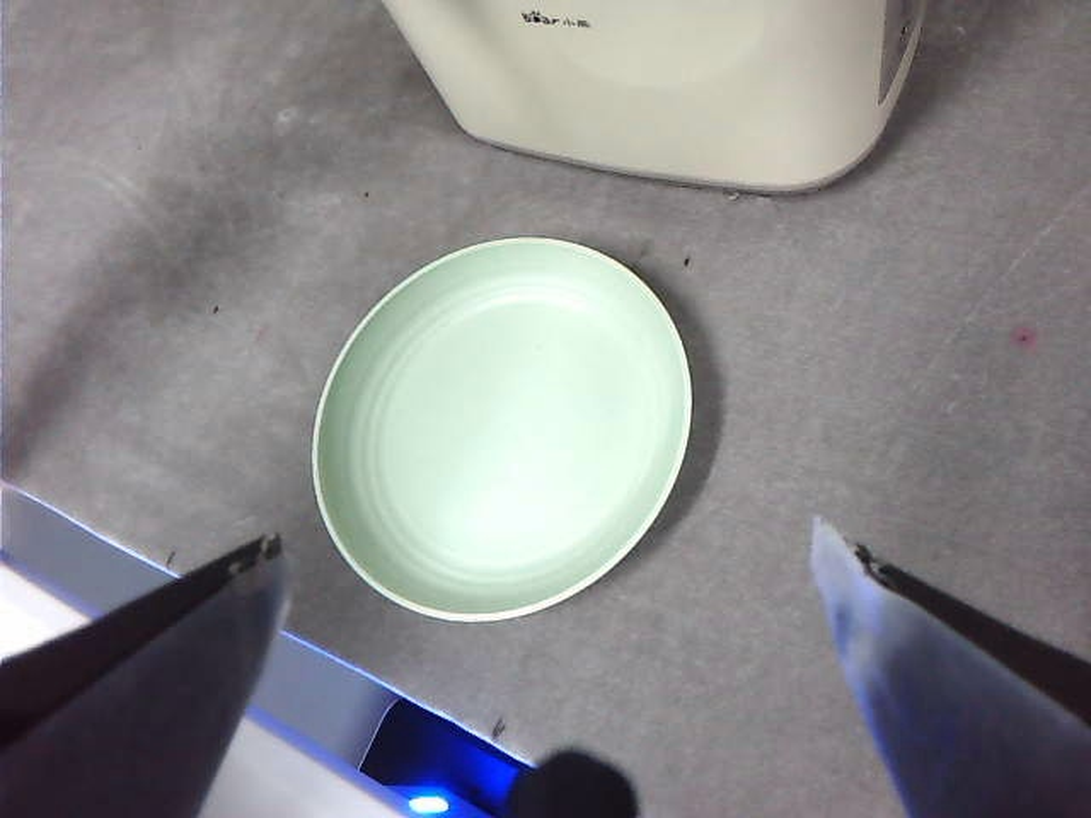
Would you mind estimating how wide the plate at pixel (503,425) is? Give it in inches. No need to be exact.
Answer: 8
Say the depth of the plate at pixel (503,425). Give it in inches. No need to be exact.
Answer: 15
For the log: distance between the plate at pixel (503,425) and the desk at pixel (173,254)? Give it in inches. No need to be exact.
Answer: 11
